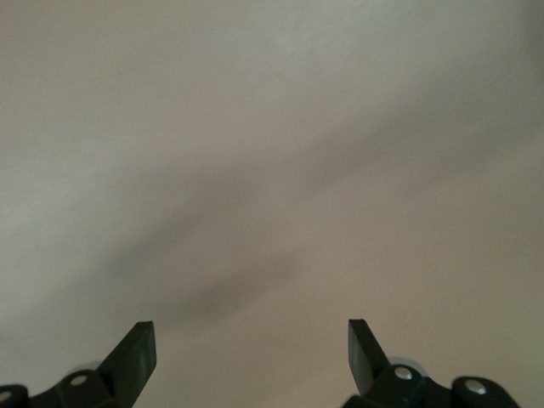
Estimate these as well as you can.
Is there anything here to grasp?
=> No, no loose object is visible.
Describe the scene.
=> A plain beige-grey surface fills the view, with soft, blurry shadows running diagonally across it. Dark gripper fingers with metal fasteners poke in from the bottom edge. No separate objects can be seen.
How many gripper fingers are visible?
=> There are two gripper fingers visible.
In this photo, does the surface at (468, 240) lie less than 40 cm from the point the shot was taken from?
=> Yes
